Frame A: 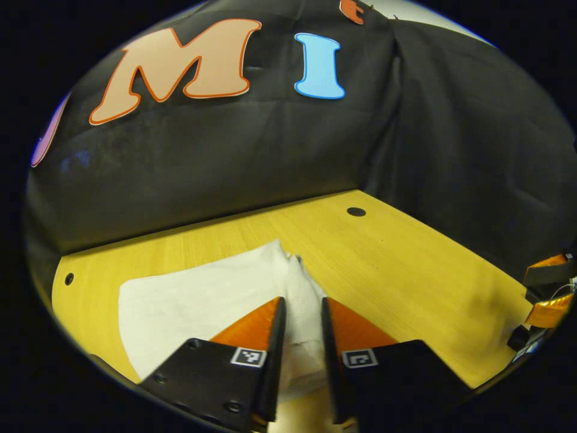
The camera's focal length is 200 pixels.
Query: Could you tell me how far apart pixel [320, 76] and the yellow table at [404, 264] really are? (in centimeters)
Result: Roughly 52.7 cm in a straight line.
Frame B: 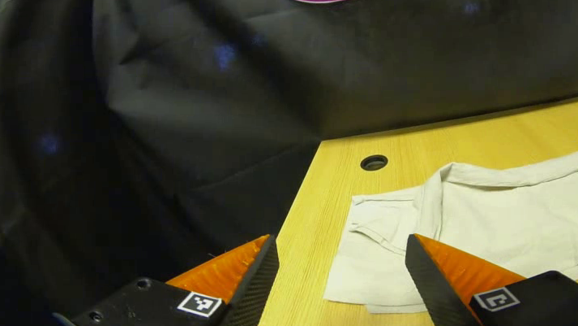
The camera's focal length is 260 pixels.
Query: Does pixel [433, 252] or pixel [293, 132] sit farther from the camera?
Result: Probably pixel [293, 132].
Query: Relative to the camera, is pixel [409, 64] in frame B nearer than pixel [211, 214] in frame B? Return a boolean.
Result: true
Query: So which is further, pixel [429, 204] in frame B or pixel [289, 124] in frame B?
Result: Pixel [289, 124] in frame B is the farther one.
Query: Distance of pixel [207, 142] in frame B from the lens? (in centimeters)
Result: 59.5 cm or so.
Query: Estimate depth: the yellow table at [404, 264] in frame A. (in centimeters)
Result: About 30.9 cm from the camera.
